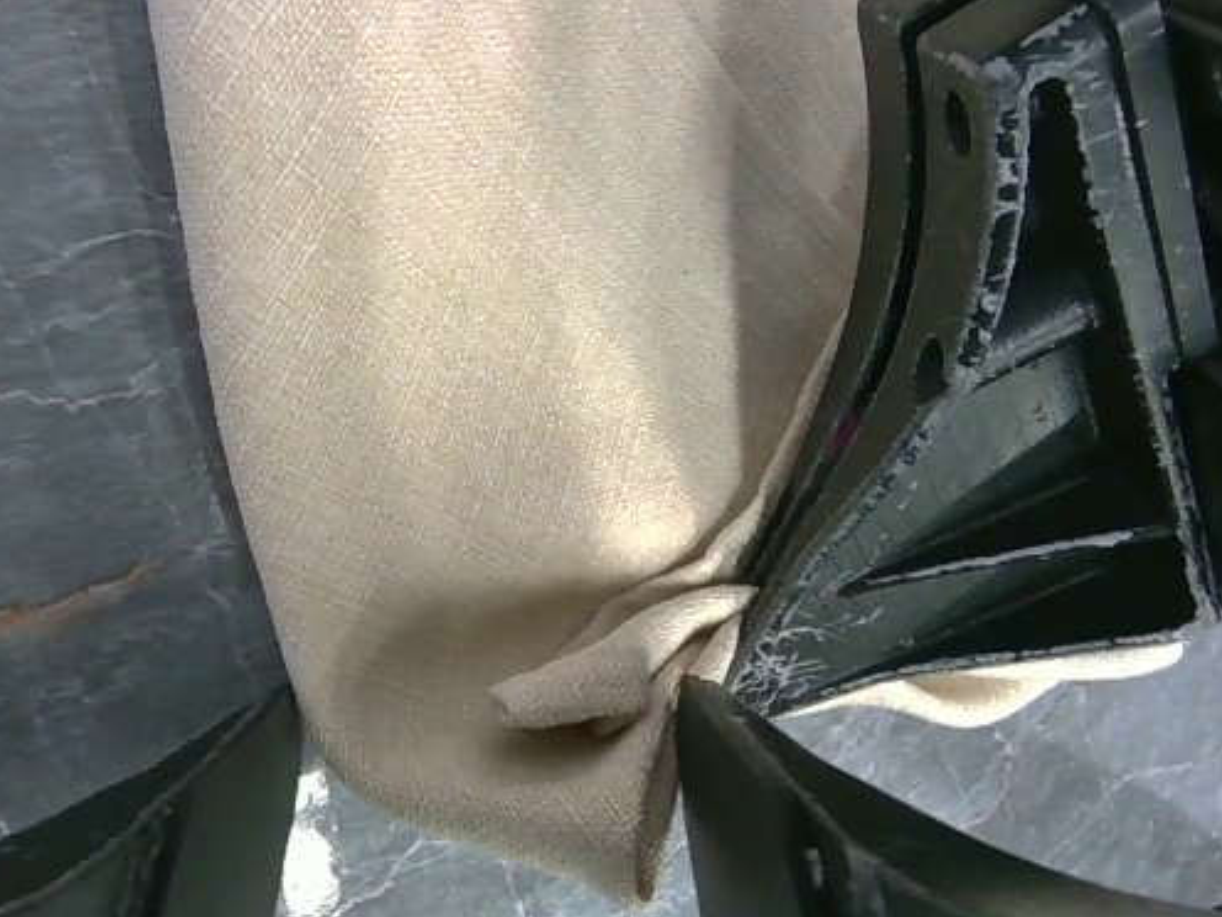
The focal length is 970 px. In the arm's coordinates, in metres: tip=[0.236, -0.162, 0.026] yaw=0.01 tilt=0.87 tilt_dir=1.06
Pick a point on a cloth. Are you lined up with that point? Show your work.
Cloth: at (523, 245)
Where the gripper would land if it went straight down: (463, 697)
Offset right in the image ~ 0.013 m
Offset up in the image ~ 0.072 m
Image right, in the arm's axes = (cos(yaw), sin(yaw)) = (cos(0.01), sin(0.01)) = (1.000, 0.010)
Image up, in the arm's axes = (-sin(yaw), cos(yaw)) = (-0.010, 1.000)
Move = offset right * image right + offset up * image up = 0.013 * (1.000, 0.010) + 0.072 * (-0.010, 1.000) = (0.012, 0.072) m
Target = tip + move = (0.236, -0.162) + (0.012, 0.072) = (0.248, -0.090) m
Distance to move = sqrt(0.012**2 + 0.072**2) = 0.073 m
Lined up (within 0.02 m)? 0.073 >= 0.02, so no
